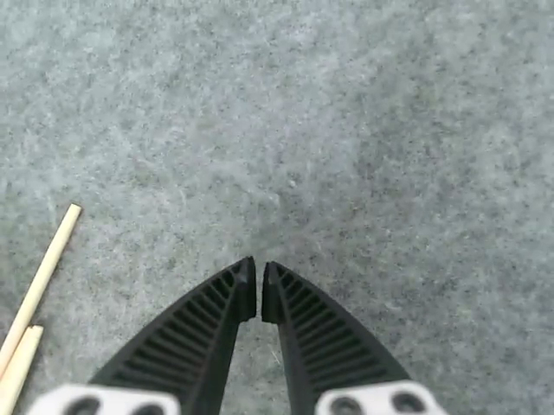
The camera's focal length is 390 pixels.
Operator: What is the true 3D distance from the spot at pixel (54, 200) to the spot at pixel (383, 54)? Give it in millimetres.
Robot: 160
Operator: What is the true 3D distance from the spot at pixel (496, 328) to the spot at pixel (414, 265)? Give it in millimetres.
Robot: 33
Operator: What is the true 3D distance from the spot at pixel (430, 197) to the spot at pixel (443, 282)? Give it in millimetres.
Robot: 31
